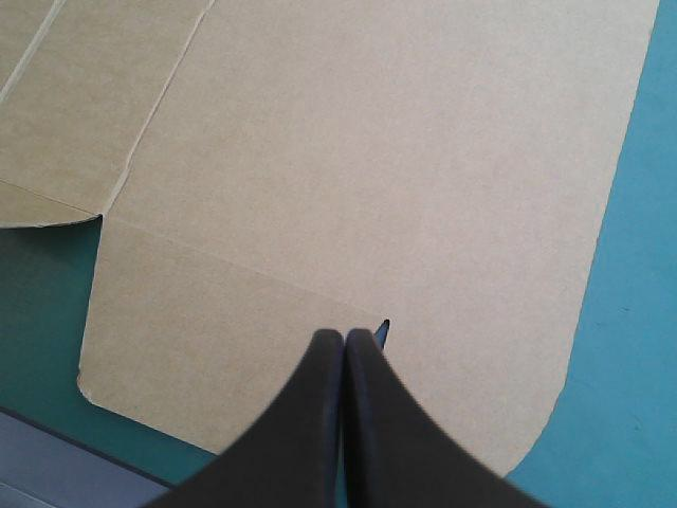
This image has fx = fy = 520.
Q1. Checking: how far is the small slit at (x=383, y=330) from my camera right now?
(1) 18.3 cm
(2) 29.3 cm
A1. (2)

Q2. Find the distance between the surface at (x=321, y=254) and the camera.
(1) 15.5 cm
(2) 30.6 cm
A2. (2)

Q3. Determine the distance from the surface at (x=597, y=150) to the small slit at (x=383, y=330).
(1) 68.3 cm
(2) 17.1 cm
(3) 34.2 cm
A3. (2)

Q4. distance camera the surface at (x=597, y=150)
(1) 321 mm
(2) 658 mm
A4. (1)

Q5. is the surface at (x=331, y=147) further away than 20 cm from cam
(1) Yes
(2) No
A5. (1)

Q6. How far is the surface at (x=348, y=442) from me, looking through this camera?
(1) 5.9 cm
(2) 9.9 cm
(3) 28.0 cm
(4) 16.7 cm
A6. (2)

